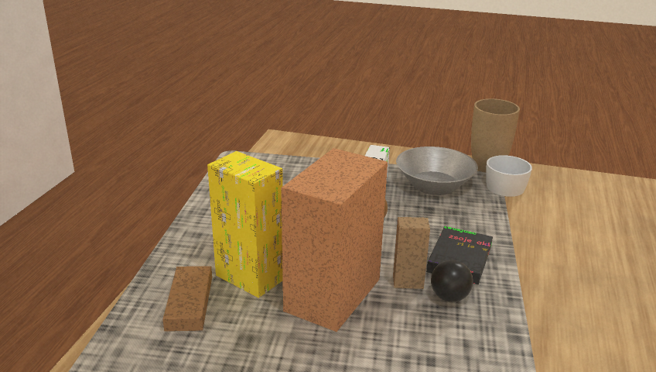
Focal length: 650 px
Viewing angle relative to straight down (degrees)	62°
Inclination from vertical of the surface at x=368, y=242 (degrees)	0°
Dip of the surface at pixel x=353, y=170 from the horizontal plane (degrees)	0°
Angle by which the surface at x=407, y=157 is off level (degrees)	53°
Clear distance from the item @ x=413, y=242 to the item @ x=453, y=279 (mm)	7 mm
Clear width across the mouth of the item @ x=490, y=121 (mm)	57 mm
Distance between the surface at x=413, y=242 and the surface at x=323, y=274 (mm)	111 mm
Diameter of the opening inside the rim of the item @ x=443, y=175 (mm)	105 mm
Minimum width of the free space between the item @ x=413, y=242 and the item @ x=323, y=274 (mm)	15 mm
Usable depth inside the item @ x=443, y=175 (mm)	28 mm
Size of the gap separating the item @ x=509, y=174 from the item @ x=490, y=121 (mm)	6 mm
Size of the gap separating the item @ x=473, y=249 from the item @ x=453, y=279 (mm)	13 mm
